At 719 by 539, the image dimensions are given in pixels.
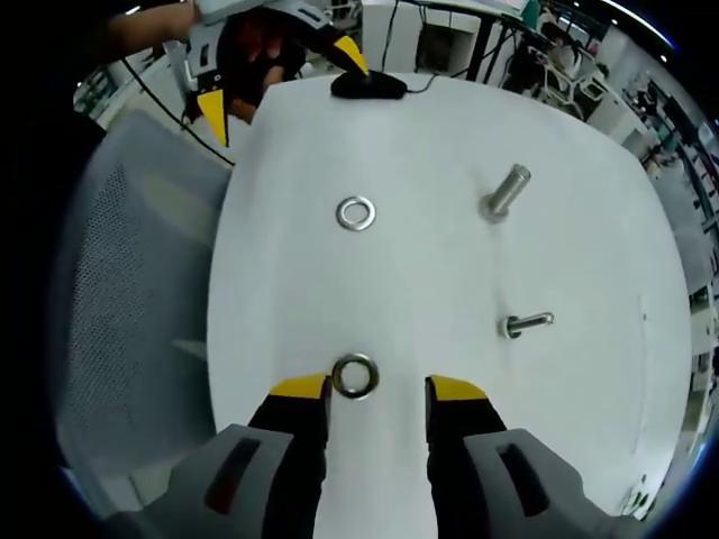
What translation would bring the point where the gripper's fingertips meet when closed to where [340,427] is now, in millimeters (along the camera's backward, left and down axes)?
(-30, 25, 56)

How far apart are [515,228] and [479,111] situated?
0.711ft

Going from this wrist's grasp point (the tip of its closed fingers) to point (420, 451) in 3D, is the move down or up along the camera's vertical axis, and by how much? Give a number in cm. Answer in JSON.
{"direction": "down", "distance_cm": 8.0}

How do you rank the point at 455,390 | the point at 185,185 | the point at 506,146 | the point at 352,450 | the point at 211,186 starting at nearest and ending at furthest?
the point at 455,390
the point at 352,450
the point at 185,185
the point at 211,186
the point at 506,146

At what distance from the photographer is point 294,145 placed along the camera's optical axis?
24.4 centimetres

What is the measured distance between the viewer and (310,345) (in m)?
0.176

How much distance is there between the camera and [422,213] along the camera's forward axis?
21.3 cm

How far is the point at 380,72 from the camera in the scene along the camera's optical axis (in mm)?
261

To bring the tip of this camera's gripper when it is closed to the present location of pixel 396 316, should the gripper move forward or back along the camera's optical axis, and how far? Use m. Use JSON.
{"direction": "forward", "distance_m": 0.058}

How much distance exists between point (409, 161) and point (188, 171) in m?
0.245

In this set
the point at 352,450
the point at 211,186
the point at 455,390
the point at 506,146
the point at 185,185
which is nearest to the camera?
the point at 455,390

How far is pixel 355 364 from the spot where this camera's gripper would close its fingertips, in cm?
4.9

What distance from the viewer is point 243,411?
157 mm

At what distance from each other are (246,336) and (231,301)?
0.035m

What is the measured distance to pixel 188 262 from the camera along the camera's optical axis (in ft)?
0.637

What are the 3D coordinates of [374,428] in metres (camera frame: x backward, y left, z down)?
(-0.155, -0.005, 0.118)

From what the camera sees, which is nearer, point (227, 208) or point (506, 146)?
point (227, 208)

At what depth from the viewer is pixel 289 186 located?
223mm

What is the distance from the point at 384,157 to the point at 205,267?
0.750ft

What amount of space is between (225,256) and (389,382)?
18.6 cm

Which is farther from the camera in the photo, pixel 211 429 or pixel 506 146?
pixel 506 146

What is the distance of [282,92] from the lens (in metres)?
0.292

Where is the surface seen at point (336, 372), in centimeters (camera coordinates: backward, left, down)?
(-16.9, 2.4, 7.4)

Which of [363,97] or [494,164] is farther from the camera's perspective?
[363,97]

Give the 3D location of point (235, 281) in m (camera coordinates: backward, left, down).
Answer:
(-0.192, 0.121, 0.006)

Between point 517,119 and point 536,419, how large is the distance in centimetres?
42.9

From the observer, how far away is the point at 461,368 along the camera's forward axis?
0.170m
